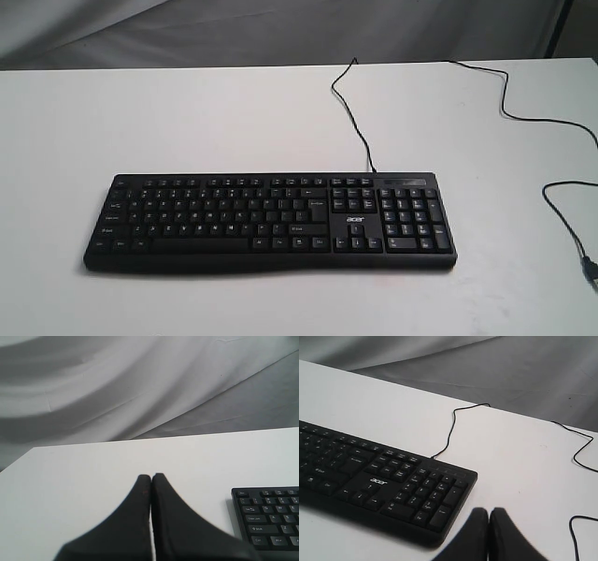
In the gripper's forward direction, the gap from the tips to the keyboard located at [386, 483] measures 24.1 cm.
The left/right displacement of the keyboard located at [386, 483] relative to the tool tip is 12.6 cm to the left.
